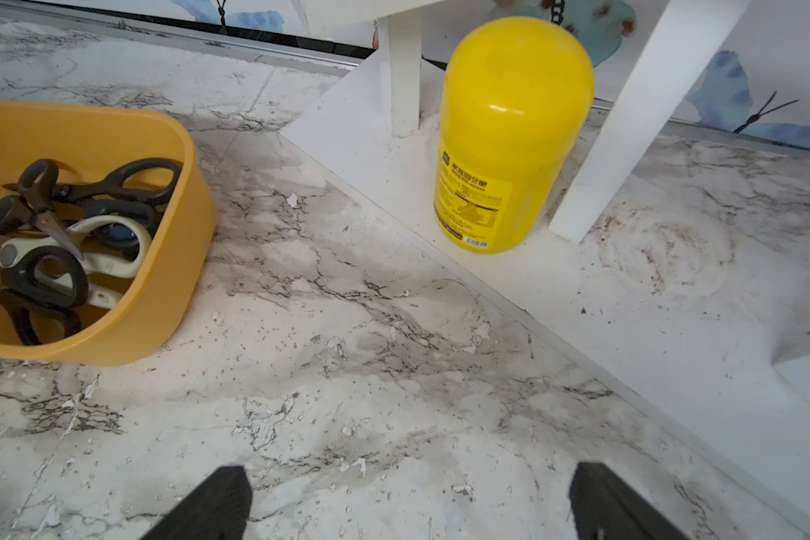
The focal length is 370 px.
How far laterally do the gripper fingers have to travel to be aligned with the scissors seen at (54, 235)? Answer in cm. Left by 22.3 centimeters
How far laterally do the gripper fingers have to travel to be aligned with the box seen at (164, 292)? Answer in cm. Left by 14.3 centimeters
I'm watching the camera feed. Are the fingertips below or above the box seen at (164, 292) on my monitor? Below
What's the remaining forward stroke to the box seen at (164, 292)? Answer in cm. 13.2 centimeters
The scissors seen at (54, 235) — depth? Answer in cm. 23.9 centimeters
